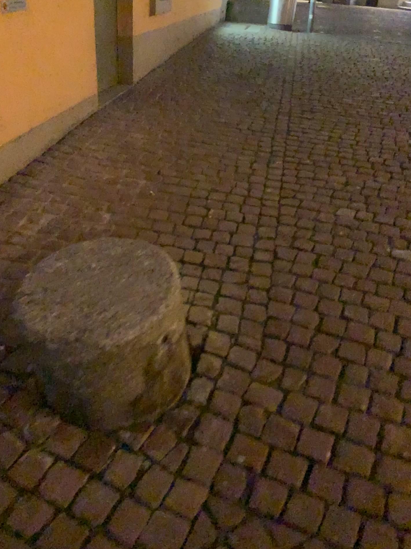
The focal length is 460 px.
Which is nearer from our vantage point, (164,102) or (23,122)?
(23,122)

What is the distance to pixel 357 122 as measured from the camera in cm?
410

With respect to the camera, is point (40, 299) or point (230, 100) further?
point (230, 100)

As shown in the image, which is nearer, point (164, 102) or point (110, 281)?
point (110, 281)

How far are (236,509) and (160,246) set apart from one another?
126 centimetres

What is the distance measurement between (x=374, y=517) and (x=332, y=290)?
0.99 metres

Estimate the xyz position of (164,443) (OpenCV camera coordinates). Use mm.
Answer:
(-121, 503, 1389)

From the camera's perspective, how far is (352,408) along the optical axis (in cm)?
152

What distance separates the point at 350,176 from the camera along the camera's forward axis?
3.08 metres

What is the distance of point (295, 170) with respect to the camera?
10.3ft

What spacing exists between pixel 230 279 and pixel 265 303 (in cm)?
21

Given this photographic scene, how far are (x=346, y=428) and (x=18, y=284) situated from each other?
4.42ft

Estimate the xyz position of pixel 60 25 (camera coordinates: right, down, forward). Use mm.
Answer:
(-935, -1596, 2950)

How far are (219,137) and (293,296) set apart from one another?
6.44 feet

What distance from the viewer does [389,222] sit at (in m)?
2.58

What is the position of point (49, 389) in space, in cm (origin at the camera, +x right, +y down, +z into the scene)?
(-47, 34, 139)

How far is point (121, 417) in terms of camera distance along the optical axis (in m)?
1.39

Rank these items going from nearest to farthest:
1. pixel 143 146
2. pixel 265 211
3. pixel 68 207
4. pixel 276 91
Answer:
pixel 68 207 < pixel 265 211 < pixel 143 146 < pixel 276 91

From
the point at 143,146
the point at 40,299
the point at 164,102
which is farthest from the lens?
the point at 164,102

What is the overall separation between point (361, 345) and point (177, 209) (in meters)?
1.24

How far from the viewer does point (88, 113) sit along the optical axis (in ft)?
11.9

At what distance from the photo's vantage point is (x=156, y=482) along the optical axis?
1297mm

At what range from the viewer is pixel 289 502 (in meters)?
1.25
